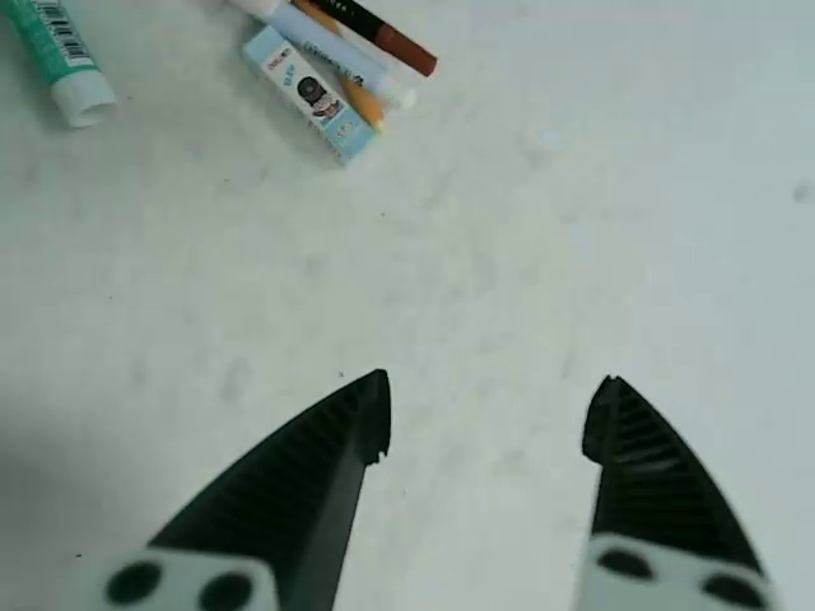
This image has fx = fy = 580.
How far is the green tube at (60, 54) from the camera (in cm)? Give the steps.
True size: about 1.7 cm
Edge pixels: (40, 66), (82, 42)
Size in the image = sqrt((82 - 40)^2 + (66 - 42)^2) = 48 px
Depth = focal length * true size / size in the image = 580 * 1.7 / 48 = 20.5 cm
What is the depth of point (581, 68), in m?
0.294
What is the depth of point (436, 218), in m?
0.273
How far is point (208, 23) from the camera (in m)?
0.239
